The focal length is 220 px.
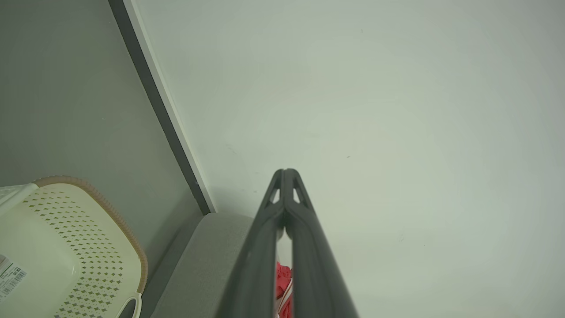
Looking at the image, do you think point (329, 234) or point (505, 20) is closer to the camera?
point (505, 20)

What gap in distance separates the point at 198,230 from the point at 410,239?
0.765 meters

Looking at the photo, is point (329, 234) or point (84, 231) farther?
point (329, 234)

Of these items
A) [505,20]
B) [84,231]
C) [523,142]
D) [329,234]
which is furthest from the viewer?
[329,234]

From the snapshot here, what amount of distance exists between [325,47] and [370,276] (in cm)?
91.5

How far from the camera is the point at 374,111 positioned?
23.97 inches

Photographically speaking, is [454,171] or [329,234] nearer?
[454,171]

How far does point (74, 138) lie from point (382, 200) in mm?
874

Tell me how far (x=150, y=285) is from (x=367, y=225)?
0.733 metres

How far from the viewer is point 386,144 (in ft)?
2.162

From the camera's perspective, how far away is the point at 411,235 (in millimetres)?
779

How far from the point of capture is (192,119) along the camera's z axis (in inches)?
25.43

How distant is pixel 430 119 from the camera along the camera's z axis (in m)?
0.601

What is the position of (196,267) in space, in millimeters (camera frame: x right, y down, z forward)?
(-252, 284, 607)

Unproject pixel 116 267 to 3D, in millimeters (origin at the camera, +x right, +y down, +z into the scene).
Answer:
(-337, 199, 414)

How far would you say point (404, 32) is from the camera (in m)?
0.497

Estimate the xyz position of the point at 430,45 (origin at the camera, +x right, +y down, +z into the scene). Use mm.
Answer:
(357, -302, 508)

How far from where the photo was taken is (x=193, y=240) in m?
0.681

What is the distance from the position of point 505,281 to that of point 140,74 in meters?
1.414

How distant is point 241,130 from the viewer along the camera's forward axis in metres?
0.661

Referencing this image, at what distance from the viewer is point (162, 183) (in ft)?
2.357

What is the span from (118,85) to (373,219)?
2.963 feet

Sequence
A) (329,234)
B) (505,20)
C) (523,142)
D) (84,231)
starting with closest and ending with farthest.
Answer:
(84,231)
(505,20)
(523,142)
(329,234)
